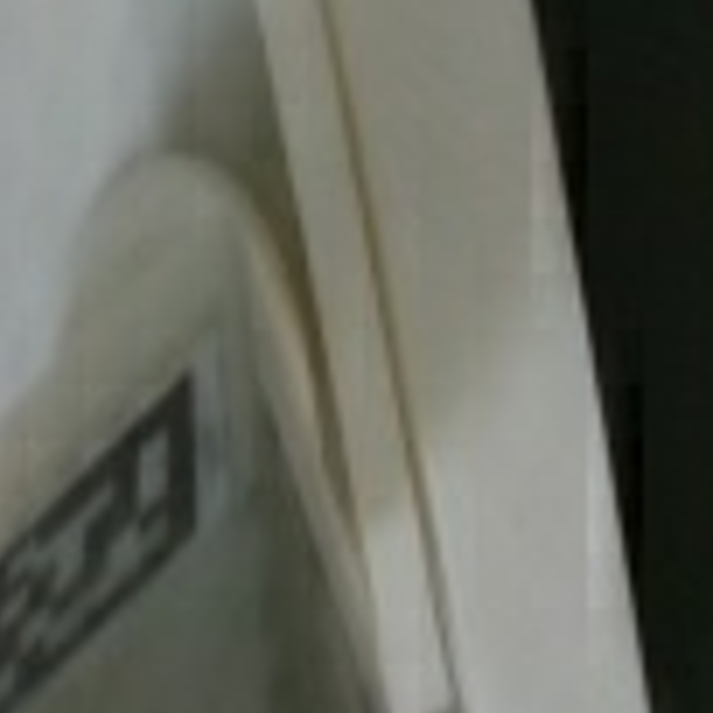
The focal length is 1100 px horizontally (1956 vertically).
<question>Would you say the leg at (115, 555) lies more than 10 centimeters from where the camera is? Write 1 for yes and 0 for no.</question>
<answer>0</answer>
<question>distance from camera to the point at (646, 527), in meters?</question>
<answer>0.163 meters</answer>
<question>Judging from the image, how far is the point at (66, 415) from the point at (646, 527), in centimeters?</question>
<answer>8.7 centimeters</answer>
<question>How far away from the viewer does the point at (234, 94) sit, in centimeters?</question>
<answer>14.1 centimeters</answer>
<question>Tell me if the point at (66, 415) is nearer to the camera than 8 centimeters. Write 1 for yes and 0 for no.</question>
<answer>0</answer>
